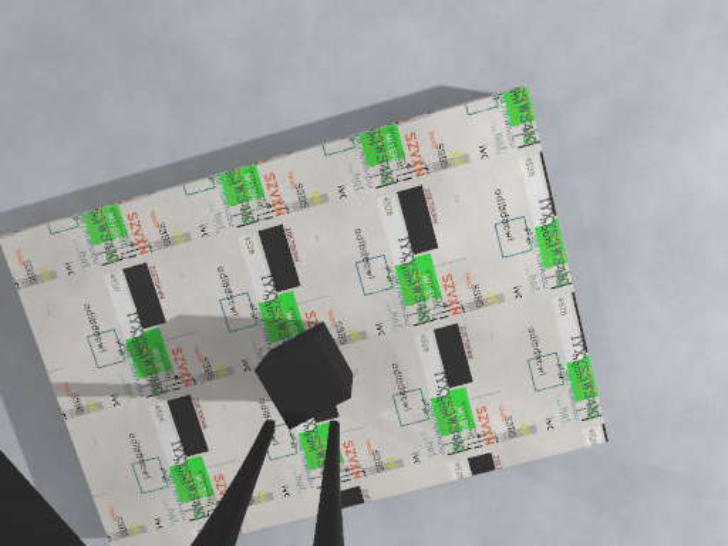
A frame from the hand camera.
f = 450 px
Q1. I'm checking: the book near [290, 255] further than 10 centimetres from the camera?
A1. yes

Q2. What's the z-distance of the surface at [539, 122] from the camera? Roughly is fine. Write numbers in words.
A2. twenty-one centimetres

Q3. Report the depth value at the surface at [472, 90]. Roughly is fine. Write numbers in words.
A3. twenty-one centimetres

